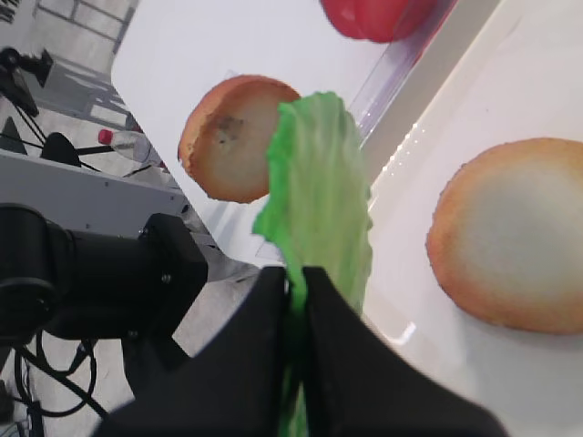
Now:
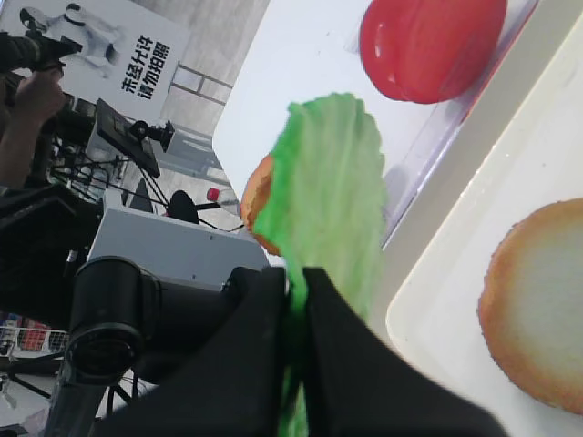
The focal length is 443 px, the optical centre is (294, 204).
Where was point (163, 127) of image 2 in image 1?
[38, 57]
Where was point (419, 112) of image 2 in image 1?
[360, 54]
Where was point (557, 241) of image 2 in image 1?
[503, 180]
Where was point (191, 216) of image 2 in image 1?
[72, 160]
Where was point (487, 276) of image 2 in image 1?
[436, 213]
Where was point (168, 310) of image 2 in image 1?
[84, 261]
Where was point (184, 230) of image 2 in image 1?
[71, 175]
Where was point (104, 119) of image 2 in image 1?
out of view
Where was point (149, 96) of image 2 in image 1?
[10, 20]
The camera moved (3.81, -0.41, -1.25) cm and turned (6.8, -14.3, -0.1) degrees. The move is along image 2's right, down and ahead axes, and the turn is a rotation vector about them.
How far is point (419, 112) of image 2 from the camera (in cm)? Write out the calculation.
Same point in image 1: (360, 54)
Lens distortion: small
Without the rotation = (360, 54) rotated by (-6.8, 14.3, 0.1) degrees = (476, 103)
Parallax in x = 476 - 419 = 57 px
Pixels from centre = 476 - 294 = 182 px
Depth = (focal length · move right - pixels from centre · move ahead) / parallax = (443 · 3.81 - 182 · (-1.25)) / 57 = (1687.83 - (-227.5)) / 57 = 1915.33 / 57 = 33.6 cm
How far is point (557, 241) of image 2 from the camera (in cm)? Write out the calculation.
Same point in image 1: (503, 180)
Lens distortion: small
Without the rotation = (503, 180) rotated by (-6.8, 14.3, 0.1) degrees = (660, 234)
Parallax in x = 660 - 557 = 103 px
Pixels from centre = 660 - 294 = 366 px
Depth = (focal length · move right - pixels from centre · move ahead) / parallax = (443 · 3.81 - 366 · (-1.25)) / 103 = (1687.83 - (-457.5)) / 103 = 2145.33 / 103 = 20.8 cm
